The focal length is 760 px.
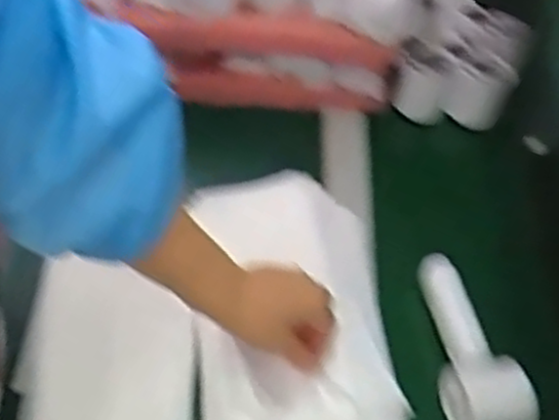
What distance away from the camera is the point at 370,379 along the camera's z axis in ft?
2.030

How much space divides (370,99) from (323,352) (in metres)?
0.305

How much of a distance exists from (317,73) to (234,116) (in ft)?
0.311

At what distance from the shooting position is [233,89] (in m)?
0.809

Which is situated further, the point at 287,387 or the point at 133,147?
the point at 287,387

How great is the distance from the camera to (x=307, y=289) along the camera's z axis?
0.608 metres

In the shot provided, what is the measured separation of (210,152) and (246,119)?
59 mm

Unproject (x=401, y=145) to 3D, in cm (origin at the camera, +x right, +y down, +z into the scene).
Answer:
(13.2, -6.9, 85.1)

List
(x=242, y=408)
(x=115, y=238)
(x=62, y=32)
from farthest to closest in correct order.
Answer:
(x=242, y=408) > (x=115, y=238) > (x=62, y=32)

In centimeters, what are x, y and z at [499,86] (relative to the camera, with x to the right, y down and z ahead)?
(22.0, -12.2, 80.0)

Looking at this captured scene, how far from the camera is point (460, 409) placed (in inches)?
25.21

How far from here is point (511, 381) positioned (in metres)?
0.636

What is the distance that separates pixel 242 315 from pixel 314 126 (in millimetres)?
301

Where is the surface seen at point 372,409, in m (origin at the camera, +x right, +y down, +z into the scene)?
(0.074, 0.160, 0.603)

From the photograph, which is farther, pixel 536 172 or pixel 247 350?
pixel 536 172

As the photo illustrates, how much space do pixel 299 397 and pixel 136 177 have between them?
25.6 centimetres

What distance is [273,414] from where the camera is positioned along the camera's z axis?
23.50 inches

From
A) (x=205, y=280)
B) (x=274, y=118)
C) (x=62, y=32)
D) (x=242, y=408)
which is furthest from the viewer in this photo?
(x=274, y=118)

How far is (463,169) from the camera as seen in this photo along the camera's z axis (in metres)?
0.832

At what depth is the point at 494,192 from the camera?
2.684 ft

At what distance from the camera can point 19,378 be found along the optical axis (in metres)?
0.599

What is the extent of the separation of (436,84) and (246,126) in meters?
0.205

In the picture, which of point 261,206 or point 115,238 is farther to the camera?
point 261,206
